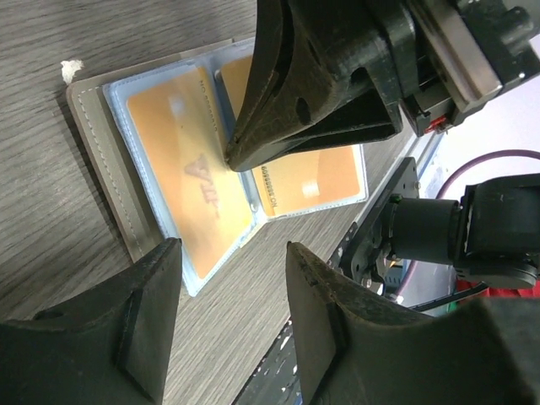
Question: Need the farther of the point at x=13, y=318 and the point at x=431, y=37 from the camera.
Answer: Probably the point at x=13, y=318.

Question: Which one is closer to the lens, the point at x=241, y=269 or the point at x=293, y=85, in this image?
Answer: The point at x=293, y=85 is the nearer one.

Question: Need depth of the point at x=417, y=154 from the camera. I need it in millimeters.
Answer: The camera is 486 mm from the point at x=417, y=154.

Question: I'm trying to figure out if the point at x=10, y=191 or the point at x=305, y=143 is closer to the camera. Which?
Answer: That's the point at x=10, y=191.

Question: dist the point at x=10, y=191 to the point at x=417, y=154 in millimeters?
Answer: 467 mm or so.

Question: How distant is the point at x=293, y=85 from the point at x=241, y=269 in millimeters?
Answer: About 124 mm apart.

